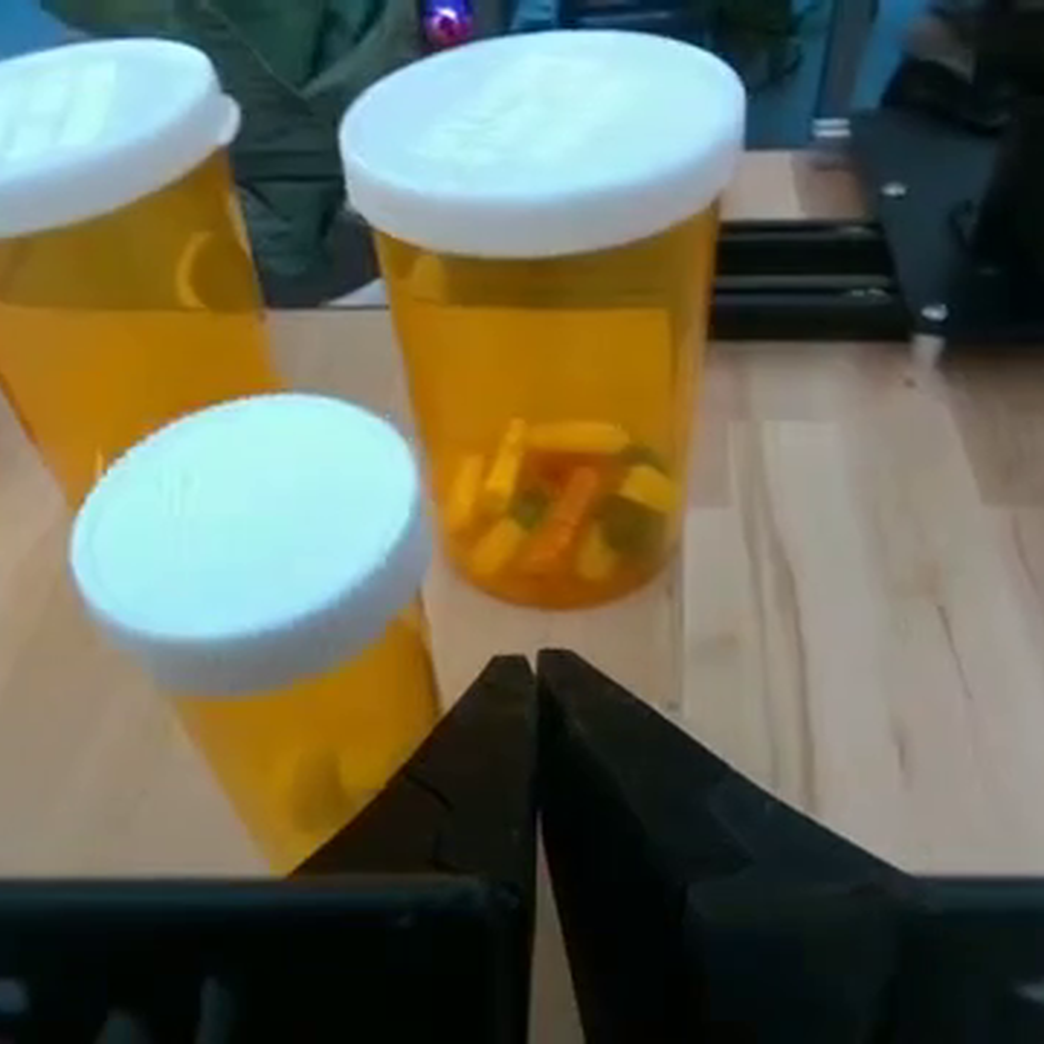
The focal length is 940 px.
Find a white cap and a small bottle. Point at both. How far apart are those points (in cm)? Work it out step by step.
White cap: at (543, 143), depth ≈ 9.9 cm
Small bottle: at (47, 172), depth ≈ 10.5 cm
Offset across the image ≈ 5.5 cm
Depth offset = 10.5 − 9.9 = 0.6 cm
Total distance = √(offset across the image² + depth offset²) = √(5.5² + 0.6²) = 5.5 cm
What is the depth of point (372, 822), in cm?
6.6
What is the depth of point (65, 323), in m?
0.120
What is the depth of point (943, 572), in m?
0.318
